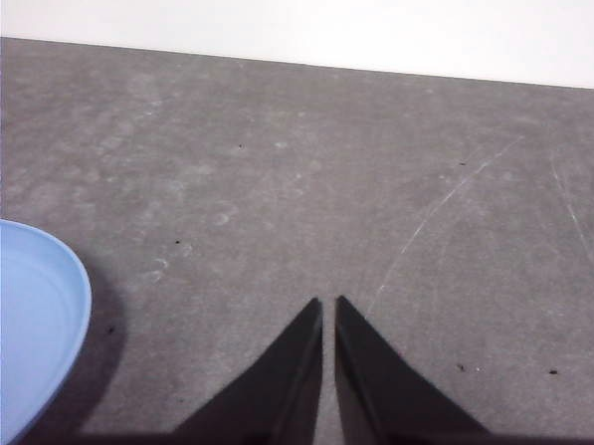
1. Distance from the end of the fingers to the plate at (35, 322), please. (Unit: cm) Tell me briefly.
approx 20.7 centimetres
